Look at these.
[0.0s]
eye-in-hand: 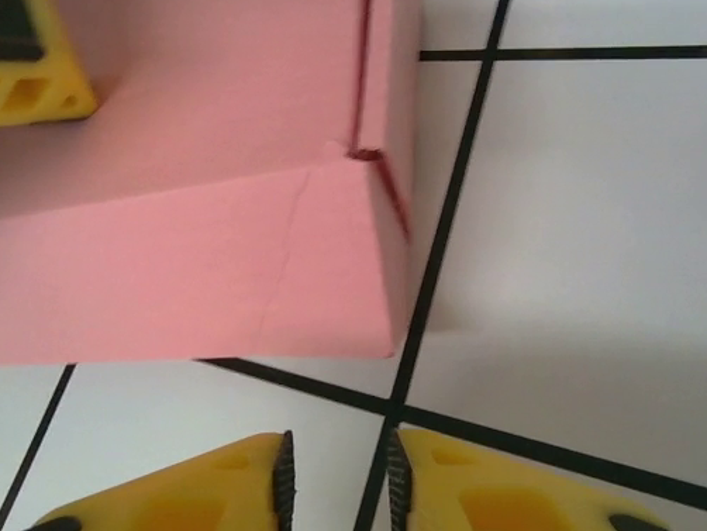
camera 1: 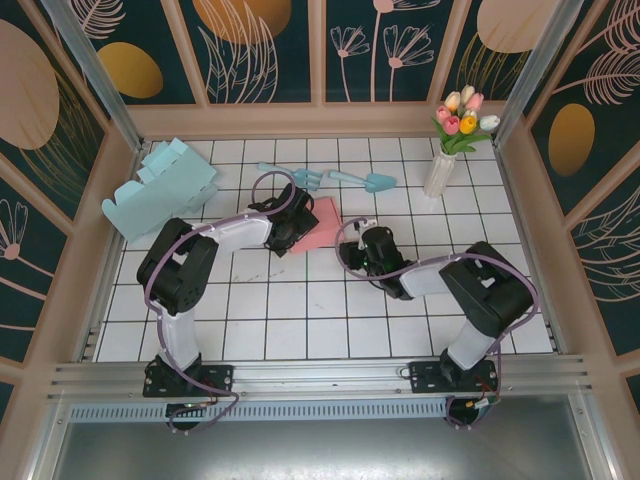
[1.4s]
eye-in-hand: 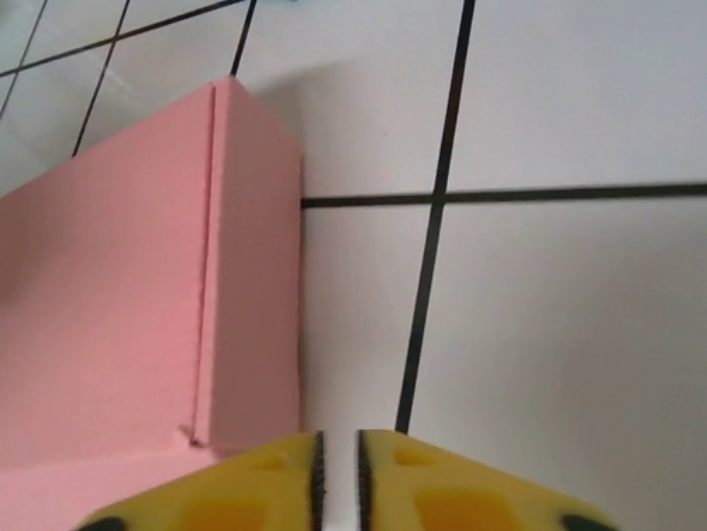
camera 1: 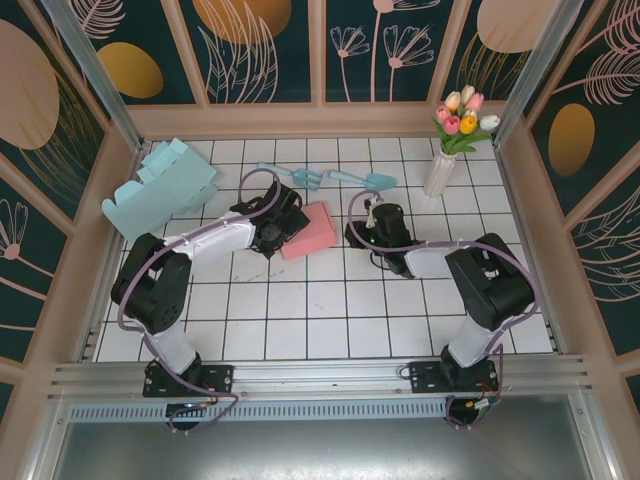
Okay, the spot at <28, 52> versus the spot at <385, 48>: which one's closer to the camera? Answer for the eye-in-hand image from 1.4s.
the spot at <385, 48>
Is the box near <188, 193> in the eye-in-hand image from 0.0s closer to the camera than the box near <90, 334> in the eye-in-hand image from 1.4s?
yes
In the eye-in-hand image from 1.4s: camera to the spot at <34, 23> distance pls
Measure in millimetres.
350 mm
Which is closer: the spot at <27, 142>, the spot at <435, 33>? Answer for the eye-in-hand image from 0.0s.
the spot at <27, 142>
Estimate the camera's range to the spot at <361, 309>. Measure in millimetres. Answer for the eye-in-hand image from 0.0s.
115 mm
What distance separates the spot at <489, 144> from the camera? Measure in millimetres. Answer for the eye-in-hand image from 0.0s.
144 mm
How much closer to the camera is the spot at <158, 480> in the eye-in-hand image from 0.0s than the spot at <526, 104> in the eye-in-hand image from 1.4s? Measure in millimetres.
83 mm
